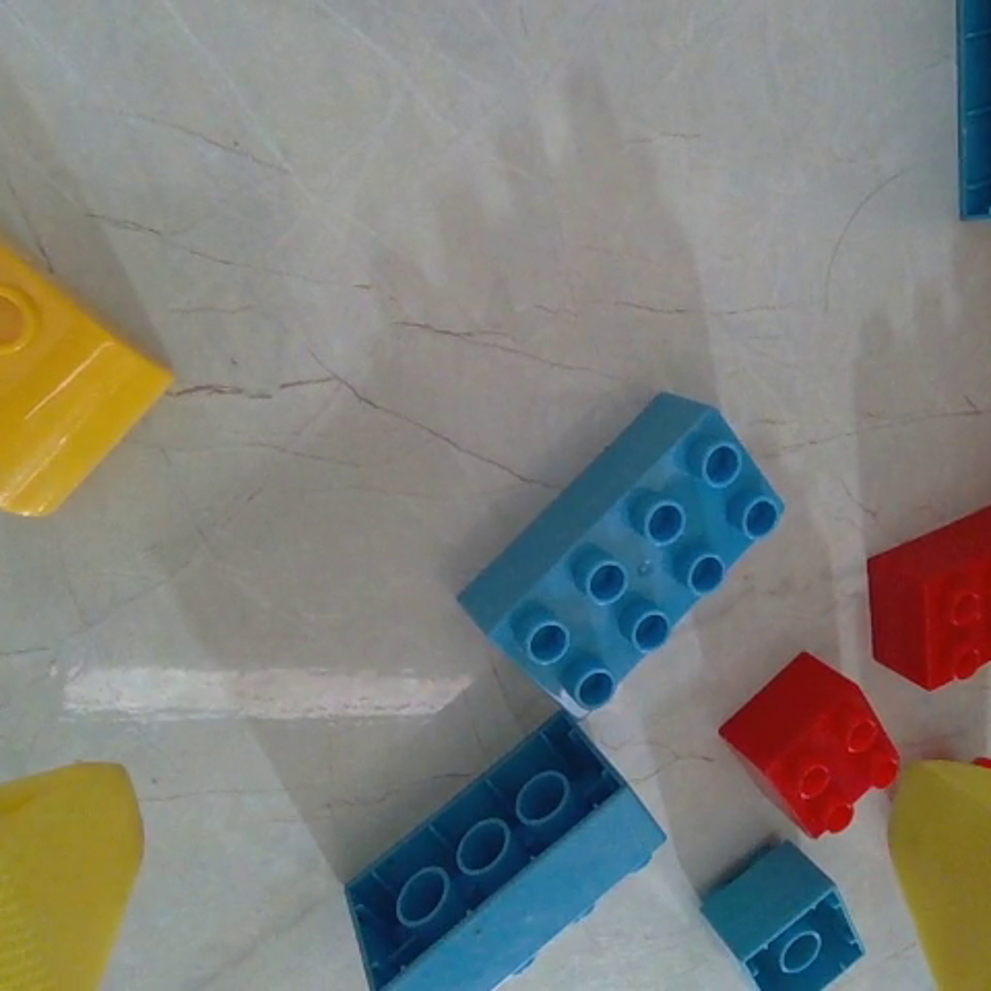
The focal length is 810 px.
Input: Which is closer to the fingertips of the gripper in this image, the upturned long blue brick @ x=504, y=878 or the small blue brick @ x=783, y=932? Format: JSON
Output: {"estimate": "upturned long blue brick"}
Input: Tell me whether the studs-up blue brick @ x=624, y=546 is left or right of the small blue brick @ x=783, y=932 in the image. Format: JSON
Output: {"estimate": "left"}
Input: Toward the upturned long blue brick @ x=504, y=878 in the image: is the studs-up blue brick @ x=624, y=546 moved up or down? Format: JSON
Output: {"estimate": "down"}
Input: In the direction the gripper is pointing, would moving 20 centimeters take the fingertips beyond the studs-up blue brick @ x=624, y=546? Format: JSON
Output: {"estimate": true}
